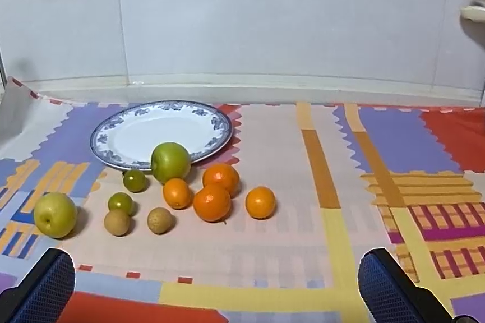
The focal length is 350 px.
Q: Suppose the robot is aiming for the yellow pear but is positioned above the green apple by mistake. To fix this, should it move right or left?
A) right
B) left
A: B
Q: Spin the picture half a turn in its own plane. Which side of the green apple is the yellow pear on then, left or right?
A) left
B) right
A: B
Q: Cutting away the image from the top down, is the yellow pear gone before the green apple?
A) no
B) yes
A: A
